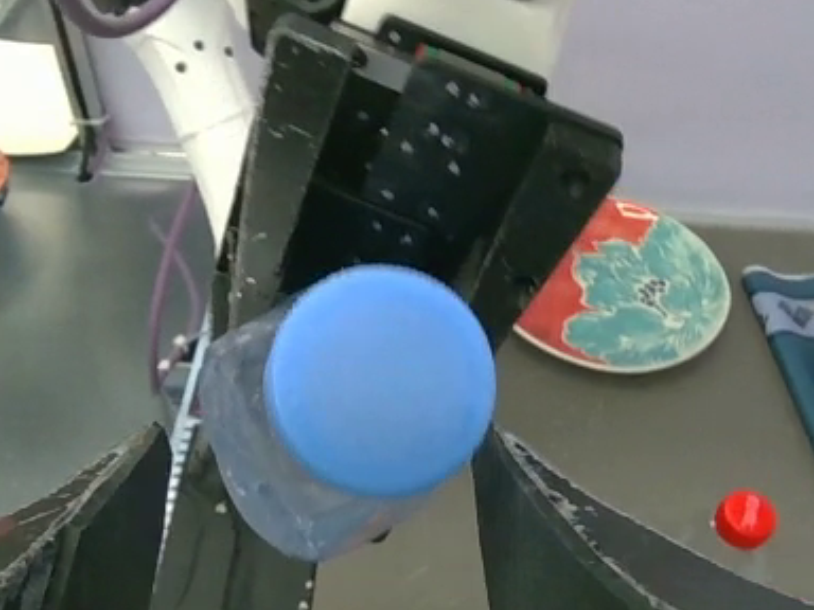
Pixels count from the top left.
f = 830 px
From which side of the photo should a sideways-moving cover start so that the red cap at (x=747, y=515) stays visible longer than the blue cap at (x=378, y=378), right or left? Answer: left
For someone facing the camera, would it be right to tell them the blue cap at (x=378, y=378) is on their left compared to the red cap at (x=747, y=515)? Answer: no
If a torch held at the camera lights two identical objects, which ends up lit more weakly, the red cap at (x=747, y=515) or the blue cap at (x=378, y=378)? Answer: the red cap
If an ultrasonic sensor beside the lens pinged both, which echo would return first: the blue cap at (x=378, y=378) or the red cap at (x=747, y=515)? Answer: the blue cap
